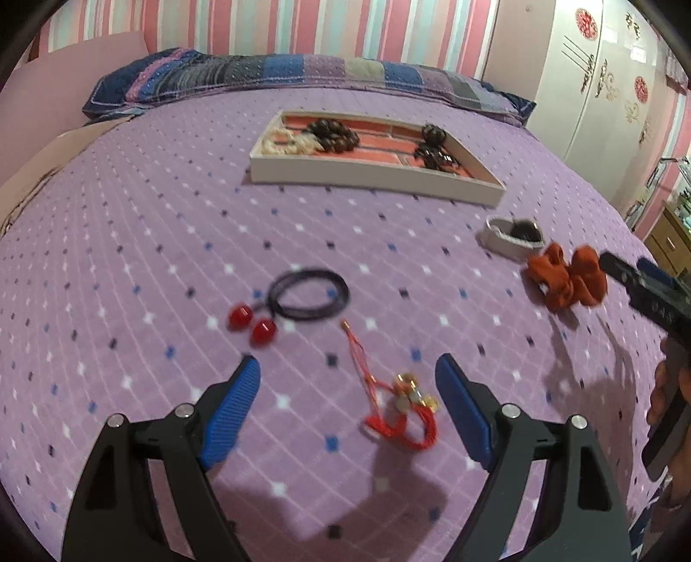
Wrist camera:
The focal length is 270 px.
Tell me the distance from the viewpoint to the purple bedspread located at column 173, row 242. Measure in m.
Roughly 0.208m
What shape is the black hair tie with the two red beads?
It is a round loop.
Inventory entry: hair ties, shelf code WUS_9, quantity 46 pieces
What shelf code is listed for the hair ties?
The shelf code listed for the hair ties is WUS_9.
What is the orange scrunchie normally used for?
Tying up hair
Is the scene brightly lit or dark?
Brightly lit
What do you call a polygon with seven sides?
A heptagon
